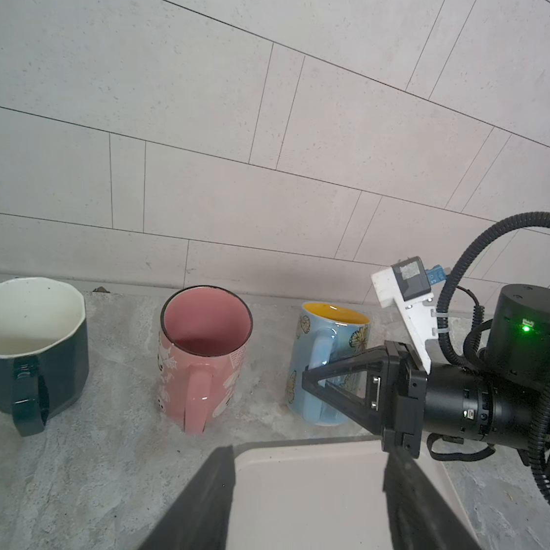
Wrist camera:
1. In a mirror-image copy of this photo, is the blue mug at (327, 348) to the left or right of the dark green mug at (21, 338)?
left
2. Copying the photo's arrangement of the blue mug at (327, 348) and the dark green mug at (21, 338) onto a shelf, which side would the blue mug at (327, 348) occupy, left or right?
right
